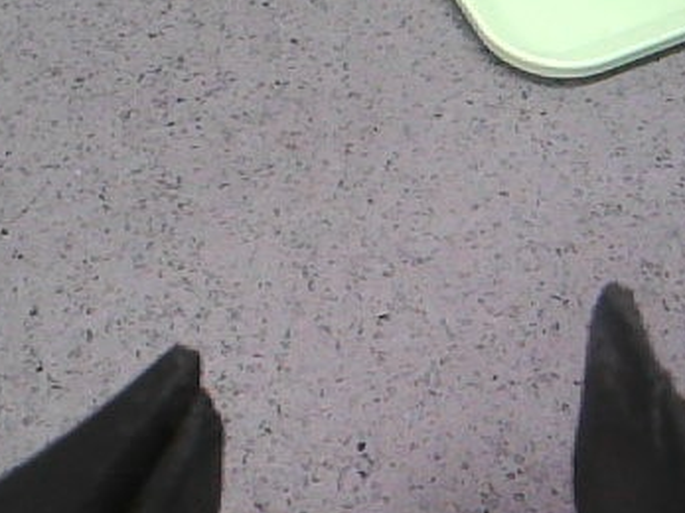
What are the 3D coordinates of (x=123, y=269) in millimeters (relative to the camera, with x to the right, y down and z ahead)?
(-70, 4, 316)

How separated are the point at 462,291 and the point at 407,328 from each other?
0.02m

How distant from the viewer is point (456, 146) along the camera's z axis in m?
0.33

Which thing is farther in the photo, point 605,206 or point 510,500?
point 605,206

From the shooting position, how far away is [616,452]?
108 millimetres

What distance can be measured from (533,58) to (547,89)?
0.01 m

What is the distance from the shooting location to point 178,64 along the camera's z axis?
0.36 metres

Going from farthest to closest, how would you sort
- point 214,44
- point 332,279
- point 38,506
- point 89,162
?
point 214,44 > point 89,162 > point 332,279 > point 38,506

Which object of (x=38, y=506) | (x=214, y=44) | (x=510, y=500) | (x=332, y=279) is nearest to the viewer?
(x=38, y=506)

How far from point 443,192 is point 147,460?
0.24m

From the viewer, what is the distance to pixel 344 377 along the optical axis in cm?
29.3

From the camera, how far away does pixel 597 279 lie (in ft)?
1.00

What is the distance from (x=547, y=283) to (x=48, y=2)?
218 millimetres

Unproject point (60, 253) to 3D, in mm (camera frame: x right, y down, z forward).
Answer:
(-90, -1, 321)

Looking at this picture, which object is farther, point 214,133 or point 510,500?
point 214,133

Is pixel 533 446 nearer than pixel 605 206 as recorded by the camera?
Yes

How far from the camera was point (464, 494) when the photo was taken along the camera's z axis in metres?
0.27

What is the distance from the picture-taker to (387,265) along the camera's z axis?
1.021 ft

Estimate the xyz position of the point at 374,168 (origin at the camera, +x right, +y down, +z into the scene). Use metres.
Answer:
(0.011, -0.030, 0.330)

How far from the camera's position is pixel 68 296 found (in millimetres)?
313

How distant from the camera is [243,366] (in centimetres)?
29.7

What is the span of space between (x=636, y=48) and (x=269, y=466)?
0.19 m

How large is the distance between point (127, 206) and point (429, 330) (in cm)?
11.0
